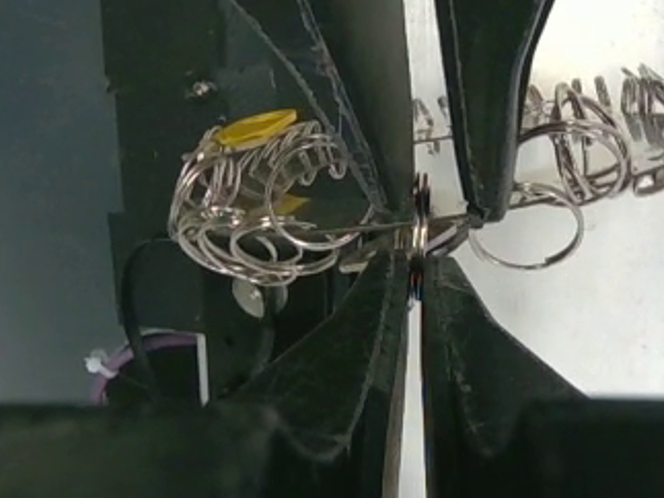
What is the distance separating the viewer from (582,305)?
37.9 centimetres

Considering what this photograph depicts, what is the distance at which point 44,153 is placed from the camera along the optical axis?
1.515 ft

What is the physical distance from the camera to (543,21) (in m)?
0.106

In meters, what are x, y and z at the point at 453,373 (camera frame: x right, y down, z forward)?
(0.013, 0.013, 0.089)

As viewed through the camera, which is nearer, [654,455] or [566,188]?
[654,455]

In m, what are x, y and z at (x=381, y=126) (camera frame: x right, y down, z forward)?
(0.008, -0.019, 0.123)

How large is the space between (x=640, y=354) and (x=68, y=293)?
1.032 feet

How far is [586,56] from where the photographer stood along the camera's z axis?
0.344 meters

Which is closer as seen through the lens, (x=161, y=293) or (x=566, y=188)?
(x=566, y=188)

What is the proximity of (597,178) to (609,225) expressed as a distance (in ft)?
0.077

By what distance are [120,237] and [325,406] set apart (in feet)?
1.303

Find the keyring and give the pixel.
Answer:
(260, 206)

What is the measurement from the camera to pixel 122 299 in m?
0.468

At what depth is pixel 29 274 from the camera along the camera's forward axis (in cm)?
49.0

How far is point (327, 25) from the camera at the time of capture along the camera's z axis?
0.334 feet

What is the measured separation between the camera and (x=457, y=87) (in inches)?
4.20

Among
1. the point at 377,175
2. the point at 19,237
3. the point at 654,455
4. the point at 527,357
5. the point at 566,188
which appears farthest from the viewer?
the point at 19,237

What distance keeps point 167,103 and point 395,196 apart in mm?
312
